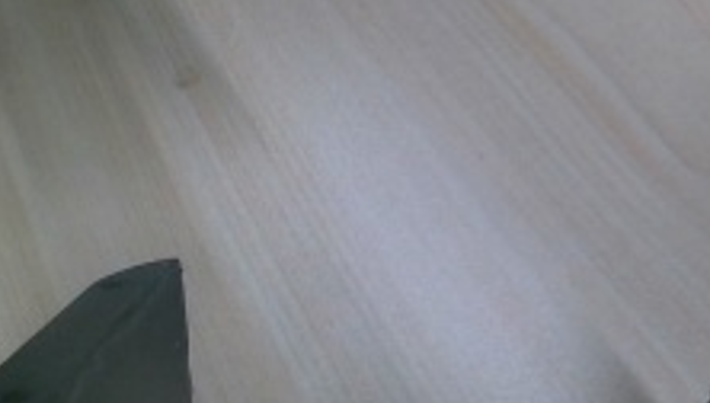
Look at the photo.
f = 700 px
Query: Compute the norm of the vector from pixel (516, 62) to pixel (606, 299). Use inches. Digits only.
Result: 2.3
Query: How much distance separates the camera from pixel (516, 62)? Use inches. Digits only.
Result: 6.2
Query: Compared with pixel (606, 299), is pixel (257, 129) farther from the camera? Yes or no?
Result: Yes
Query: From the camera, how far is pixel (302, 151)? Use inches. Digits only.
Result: 5.9
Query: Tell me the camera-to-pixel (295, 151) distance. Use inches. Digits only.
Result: 5.9
